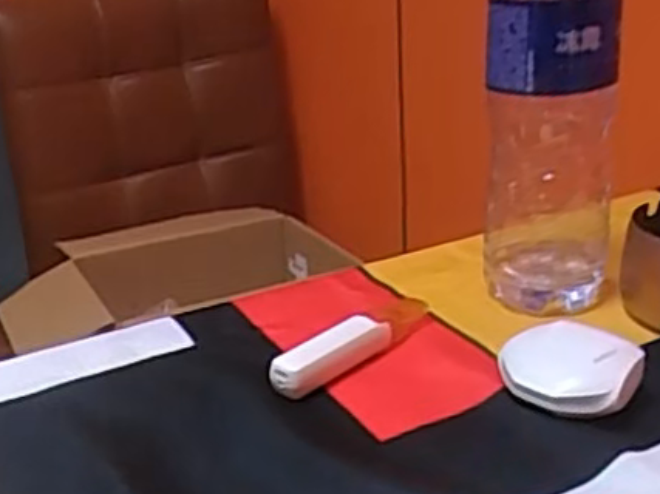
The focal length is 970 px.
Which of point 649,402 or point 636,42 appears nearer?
point 649,402

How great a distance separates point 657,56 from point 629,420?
0.51m

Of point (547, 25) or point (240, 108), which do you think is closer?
point (547, 25)

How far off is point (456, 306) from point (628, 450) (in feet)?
0.56

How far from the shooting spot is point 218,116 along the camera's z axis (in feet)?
4.49

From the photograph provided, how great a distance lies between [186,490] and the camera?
1.289ft

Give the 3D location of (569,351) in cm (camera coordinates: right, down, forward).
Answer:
(10.6, 4.7, 44.5)

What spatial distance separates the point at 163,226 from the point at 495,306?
73.7 centimetres

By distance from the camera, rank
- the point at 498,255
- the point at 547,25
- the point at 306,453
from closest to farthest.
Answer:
1. the point at 306,453
2. the point at 547,25
3. the point at 498,255

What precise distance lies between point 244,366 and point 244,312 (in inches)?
2.27

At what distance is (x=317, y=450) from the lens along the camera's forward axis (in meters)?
0.41

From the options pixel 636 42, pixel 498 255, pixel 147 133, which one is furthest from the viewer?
pixel 147 133

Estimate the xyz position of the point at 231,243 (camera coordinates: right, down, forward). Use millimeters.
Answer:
(-124, -5, 1210)

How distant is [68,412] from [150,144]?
937mm

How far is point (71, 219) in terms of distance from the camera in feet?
4.48

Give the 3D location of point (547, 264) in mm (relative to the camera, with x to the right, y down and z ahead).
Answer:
(120, 10, 554)

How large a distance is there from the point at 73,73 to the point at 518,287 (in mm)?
910

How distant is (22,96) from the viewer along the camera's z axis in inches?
49.56

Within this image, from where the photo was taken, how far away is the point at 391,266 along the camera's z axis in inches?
23.84

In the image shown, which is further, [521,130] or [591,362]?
[521,130]

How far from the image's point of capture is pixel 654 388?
449mm

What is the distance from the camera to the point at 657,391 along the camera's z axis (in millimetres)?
448

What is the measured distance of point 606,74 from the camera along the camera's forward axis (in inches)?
19.68
